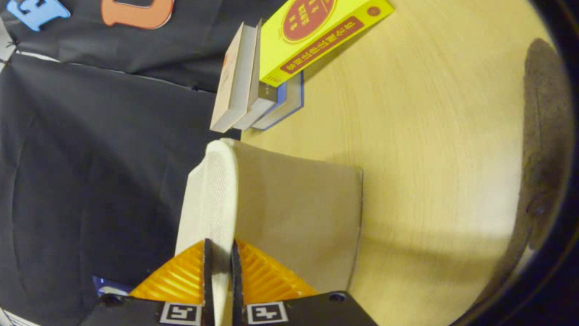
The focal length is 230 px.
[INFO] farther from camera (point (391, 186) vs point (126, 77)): Point (126, 77).
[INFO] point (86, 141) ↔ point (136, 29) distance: 61.8 cm.
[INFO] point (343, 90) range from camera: 31.7 cm.
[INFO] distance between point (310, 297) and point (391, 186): 17.4 cm.
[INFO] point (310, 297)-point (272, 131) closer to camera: Point (310, 297).
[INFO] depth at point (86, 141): 73.9 cm.
